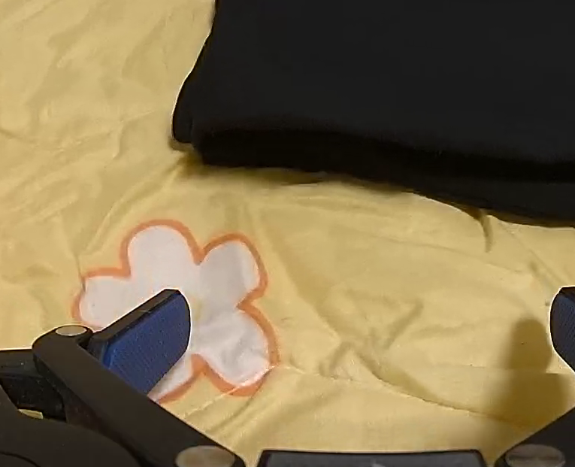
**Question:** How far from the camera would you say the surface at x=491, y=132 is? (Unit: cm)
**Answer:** Roughly 19 cm.

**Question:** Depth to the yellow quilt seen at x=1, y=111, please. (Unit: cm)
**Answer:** Roughly 24 cm.

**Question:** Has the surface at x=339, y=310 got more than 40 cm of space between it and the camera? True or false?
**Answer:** False.

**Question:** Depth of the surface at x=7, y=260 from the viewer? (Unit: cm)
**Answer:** Roughly 19 cm.

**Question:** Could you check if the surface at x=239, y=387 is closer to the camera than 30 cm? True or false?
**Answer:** True.

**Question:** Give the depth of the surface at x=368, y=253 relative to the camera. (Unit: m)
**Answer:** Roughly 0.19 m.

